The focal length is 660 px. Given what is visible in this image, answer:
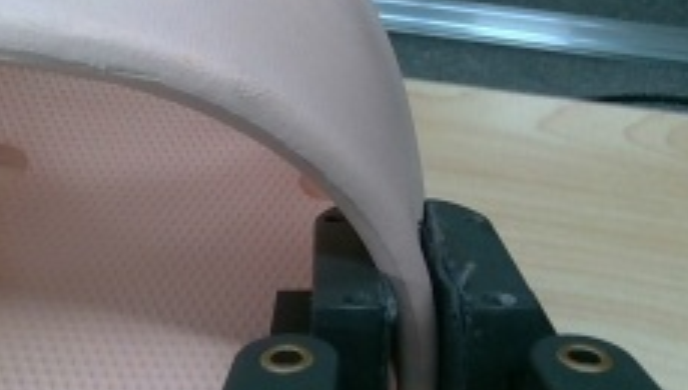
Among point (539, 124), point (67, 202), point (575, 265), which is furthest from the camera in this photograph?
point (539, 124)

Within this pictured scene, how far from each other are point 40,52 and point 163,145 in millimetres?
96

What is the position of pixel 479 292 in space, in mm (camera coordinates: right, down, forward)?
(16, 12, 78)

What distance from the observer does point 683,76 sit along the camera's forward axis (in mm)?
1129

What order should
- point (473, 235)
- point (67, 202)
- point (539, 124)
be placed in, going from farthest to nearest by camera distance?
point (539, 124), point (67, 202), point (473, 235)

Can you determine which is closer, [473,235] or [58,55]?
[58,55]

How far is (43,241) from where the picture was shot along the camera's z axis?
155 millimetres

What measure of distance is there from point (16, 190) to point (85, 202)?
0.017 metres

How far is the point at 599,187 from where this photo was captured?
306 mm

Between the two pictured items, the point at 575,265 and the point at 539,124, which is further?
the point at 539,124

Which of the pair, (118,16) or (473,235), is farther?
(473,235)

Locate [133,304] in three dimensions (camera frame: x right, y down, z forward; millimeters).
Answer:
(-49, 26, 153)

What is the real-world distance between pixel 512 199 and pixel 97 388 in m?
0.219

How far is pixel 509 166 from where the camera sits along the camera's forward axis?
12.41 inches

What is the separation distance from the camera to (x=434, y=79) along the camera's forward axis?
1.159m

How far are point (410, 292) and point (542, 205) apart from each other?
9.22 inches

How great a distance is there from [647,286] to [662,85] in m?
0.965

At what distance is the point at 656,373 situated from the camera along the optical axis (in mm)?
262

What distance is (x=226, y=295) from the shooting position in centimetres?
15.7

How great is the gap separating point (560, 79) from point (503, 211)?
0.917 m

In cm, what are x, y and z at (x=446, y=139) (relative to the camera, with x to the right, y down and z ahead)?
(5.1, -2.7, 32.5)

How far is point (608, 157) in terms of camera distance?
0.314 m

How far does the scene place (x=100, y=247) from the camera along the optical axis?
158 mm
